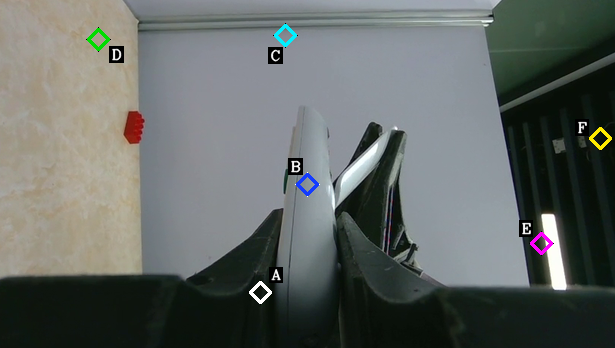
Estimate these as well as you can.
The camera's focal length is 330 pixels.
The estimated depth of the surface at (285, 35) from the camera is 86.8 cm.
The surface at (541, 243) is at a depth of 210.4 cm.
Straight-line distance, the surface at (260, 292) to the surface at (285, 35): 88.7 cm.
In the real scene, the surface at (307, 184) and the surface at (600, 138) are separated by 222.2 cm, point to point.
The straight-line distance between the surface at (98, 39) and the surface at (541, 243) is 253.1 cm.
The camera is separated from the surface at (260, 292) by 7.4 cm.
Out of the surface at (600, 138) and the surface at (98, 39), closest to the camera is the surface at (98, 39).
